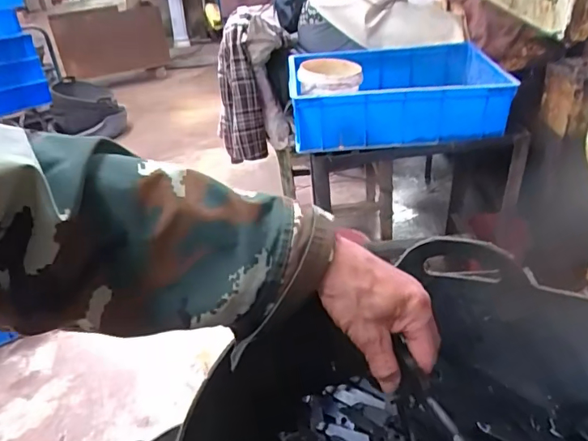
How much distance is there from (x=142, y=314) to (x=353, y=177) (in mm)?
1897

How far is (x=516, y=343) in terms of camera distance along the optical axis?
51.4 cm

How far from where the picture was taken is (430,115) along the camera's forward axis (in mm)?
1107

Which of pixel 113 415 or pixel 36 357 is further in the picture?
pixel 36 357

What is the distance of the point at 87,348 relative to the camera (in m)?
1.70

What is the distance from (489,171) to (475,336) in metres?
1.53

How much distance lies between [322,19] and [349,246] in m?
1.26

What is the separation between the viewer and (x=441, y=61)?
1359 millimetres

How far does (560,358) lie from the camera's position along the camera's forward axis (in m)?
0.48

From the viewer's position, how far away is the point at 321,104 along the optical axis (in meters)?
1.10

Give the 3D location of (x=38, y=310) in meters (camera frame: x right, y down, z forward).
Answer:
(-0.176, 0.062, 0.330)

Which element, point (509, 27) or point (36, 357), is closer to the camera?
point (509, 27)

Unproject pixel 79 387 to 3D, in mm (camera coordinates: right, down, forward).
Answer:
(-697, 542, 1554)

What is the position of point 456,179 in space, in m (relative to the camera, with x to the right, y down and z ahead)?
(0.685, -0.172, 2.013)

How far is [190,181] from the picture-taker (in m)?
0.34

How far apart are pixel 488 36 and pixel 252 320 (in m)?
1.35

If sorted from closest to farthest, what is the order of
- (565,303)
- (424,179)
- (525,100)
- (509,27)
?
1. (565,303)
2. (509,27)
3. (525,100)
4. (424,179)

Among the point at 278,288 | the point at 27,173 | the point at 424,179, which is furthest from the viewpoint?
the point at 424,179

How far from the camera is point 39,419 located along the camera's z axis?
144.6cm

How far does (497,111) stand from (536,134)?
0.51m

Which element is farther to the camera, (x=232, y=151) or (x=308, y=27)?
(x=232, y=151)

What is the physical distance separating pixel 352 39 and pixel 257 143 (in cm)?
44.0

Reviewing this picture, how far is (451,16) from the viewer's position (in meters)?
1.50
